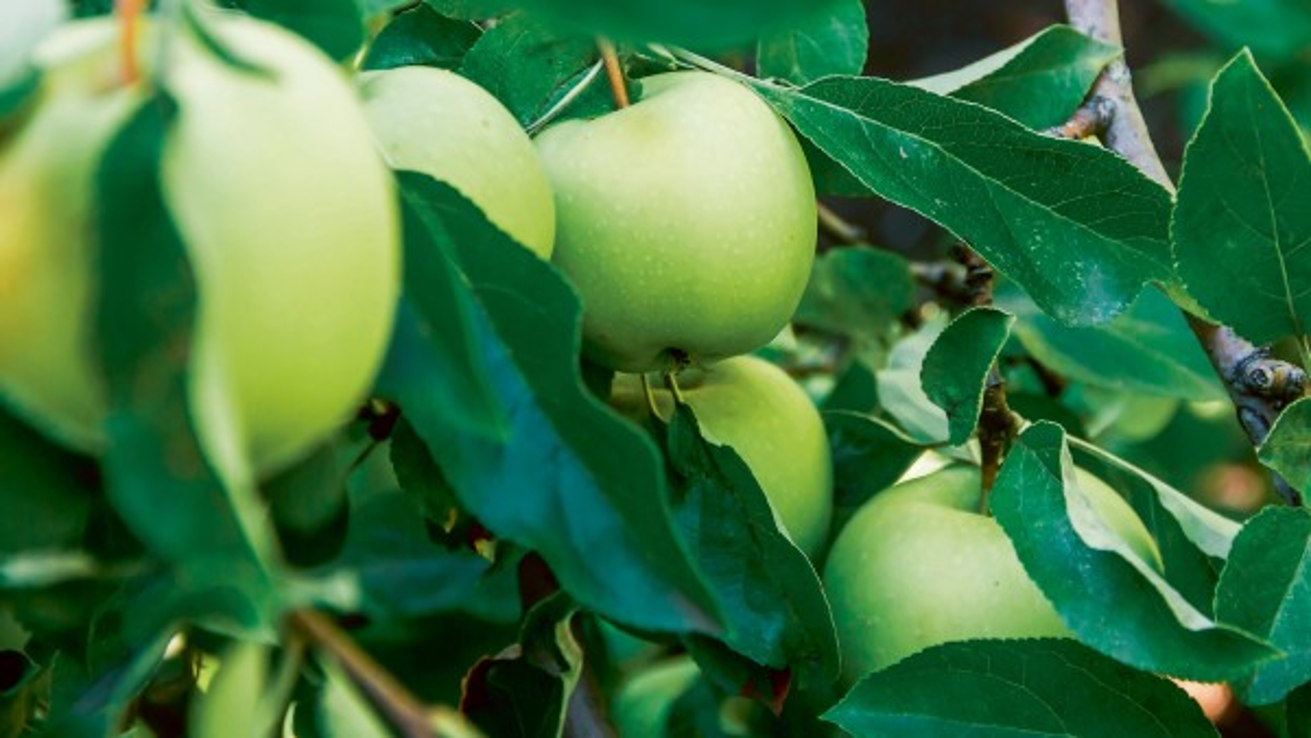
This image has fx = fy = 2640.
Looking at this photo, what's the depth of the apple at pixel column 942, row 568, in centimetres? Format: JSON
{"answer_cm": 61.7}
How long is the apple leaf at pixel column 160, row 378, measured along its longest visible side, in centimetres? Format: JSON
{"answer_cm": 7.8}
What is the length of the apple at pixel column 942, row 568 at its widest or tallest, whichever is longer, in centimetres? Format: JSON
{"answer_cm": 7.5}
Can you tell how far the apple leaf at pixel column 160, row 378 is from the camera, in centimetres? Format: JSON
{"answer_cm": 40.6}
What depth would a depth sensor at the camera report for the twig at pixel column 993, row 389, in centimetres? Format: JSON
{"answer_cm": 64.9}
